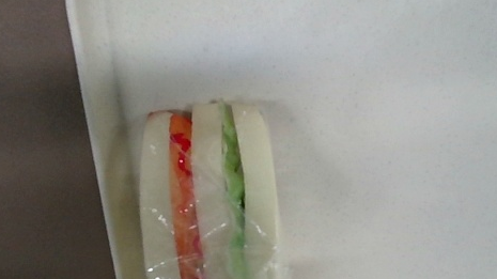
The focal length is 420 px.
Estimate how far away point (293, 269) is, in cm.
20.9
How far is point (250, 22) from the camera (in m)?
0.169
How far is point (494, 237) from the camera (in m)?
0.215
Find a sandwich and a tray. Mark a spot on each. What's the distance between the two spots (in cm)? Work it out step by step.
Sandwich: pixel (214, 245), depth ≈ 13.3 cm
Tray: pixel (418, 139), depth ≈ 19.3 cm
Offset across the image ≈ 9.4 cm
Depth offset = 19.3 − 13.3 = 6.0 cm
Straight-line distance = √(offset across the image² + depth offset²) = √(9.4² + 6.0²) = 11.2 cm
